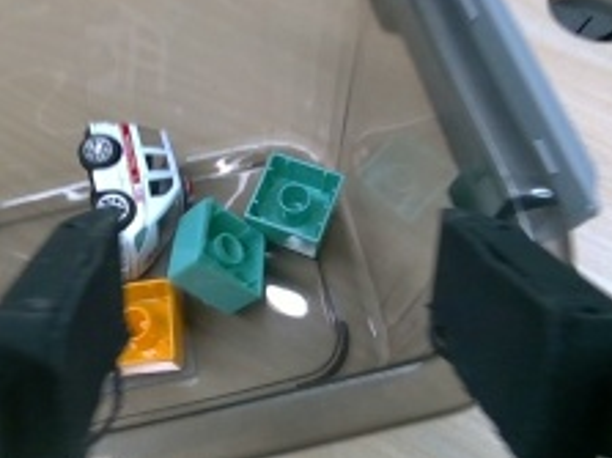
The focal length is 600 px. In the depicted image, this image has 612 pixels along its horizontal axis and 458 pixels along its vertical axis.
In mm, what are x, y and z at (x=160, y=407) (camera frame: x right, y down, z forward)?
(-58, 71, 234)

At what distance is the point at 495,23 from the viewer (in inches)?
6.77

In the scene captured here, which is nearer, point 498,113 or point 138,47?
point 498,113

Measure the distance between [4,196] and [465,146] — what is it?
22.5 cm

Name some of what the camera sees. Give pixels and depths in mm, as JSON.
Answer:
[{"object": "orange brick", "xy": [149, 324], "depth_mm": 224}, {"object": "car", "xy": [130, 176], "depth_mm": 229}]

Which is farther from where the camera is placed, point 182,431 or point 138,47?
point 138,47

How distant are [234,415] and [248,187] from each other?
174 mm

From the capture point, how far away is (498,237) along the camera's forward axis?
93 millimetres

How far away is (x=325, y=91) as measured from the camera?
24.7 centimetres

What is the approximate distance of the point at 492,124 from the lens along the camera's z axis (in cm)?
13.7

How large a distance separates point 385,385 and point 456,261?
0.096 ft

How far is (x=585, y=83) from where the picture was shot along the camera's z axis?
299 millimetres

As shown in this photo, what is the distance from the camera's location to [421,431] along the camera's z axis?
233 millimetres

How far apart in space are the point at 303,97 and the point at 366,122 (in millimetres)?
55

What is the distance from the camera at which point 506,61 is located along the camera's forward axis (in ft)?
0.550

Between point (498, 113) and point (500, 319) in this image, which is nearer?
point (500, 319)

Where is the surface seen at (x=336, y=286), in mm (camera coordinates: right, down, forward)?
(12, 24, 254)

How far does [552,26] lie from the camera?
31.5 cm
